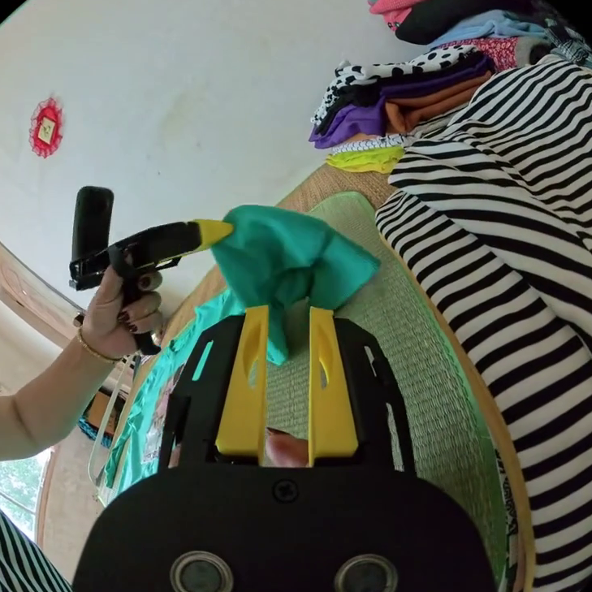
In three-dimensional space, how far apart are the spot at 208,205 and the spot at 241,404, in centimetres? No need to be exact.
89 cm

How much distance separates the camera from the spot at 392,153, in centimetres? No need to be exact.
35 cm

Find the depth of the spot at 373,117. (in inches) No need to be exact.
11 in

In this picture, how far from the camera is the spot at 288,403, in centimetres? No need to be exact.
23 cm

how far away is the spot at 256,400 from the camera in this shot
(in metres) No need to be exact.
0.07 m

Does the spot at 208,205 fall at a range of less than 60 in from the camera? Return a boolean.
True

